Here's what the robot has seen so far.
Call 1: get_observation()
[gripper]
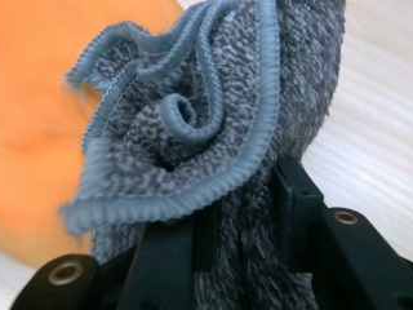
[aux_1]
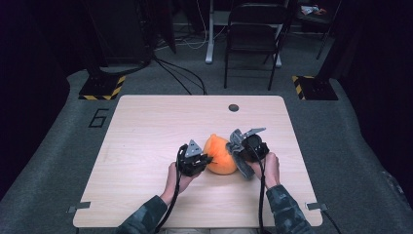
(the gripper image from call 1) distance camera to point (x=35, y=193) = 17 cm
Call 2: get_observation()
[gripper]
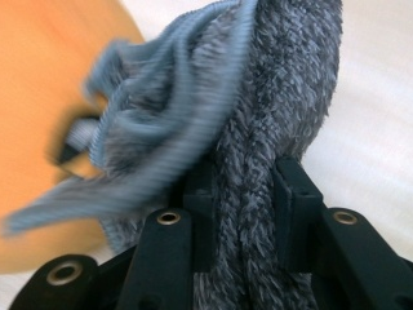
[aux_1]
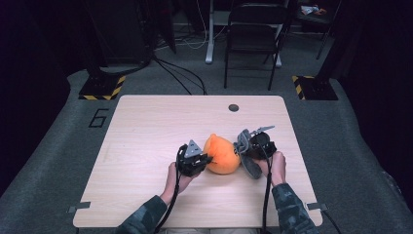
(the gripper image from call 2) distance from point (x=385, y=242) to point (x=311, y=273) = 2 cm
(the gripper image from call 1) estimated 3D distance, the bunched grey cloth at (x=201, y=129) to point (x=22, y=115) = 16 cm
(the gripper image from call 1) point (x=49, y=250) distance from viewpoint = 16 cm
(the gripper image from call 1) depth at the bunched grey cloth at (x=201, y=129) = 9 cm
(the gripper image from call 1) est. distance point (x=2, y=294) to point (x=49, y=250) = 3 cm
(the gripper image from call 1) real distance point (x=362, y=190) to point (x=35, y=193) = 21 cm
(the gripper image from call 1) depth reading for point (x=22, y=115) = 19 cm
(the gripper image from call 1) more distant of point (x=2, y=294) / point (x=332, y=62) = Point (x=2, y=294)
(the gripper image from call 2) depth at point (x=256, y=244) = 8 cm
